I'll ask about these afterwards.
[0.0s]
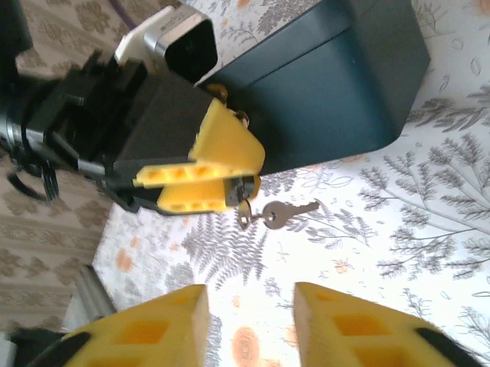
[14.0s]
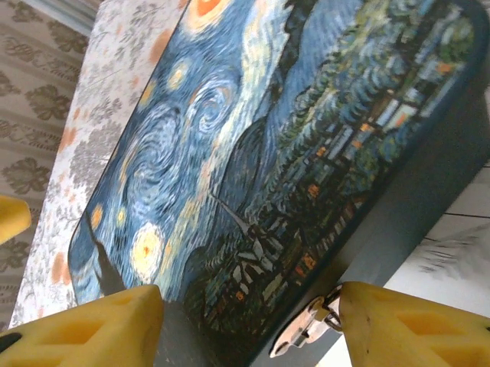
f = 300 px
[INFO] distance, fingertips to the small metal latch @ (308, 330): 0.8 inches.
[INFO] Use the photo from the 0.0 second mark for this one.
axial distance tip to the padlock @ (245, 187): 2.9 inches.
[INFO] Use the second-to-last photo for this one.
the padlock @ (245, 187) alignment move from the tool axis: Left 0.1 inches, up 0.1 inches.
